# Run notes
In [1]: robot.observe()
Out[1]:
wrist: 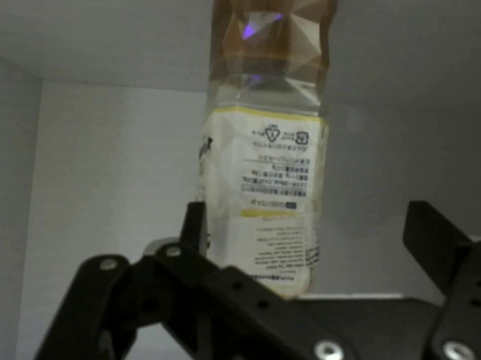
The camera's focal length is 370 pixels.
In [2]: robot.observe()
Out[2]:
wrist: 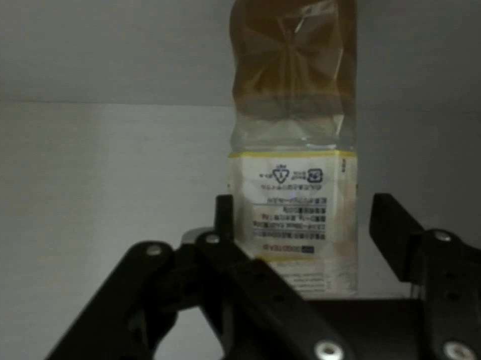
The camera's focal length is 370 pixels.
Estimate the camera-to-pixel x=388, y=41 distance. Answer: approximately 23.7 cm
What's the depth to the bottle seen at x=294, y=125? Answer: approximately 15.7 cm
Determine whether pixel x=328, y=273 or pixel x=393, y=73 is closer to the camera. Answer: pixel x=328, y=273
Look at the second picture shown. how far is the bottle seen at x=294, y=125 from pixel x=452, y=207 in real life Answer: approximately 36.2 cm
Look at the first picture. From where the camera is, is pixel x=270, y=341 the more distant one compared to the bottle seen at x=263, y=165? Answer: nope
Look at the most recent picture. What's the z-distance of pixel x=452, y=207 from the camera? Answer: approximately 43.4 cm
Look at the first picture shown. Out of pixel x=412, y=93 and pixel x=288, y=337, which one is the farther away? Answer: pixel x=412, y=93
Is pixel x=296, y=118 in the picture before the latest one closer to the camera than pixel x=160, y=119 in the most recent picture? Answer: yep
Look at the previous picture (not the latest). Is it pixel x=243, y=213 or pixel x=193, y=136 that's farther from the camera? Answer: pixel x=193, y=136
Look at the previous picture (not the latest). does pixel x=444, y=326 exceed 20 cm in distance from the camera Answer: nope
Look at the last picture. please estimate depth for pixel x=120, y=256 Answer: approximately 40.3 cm
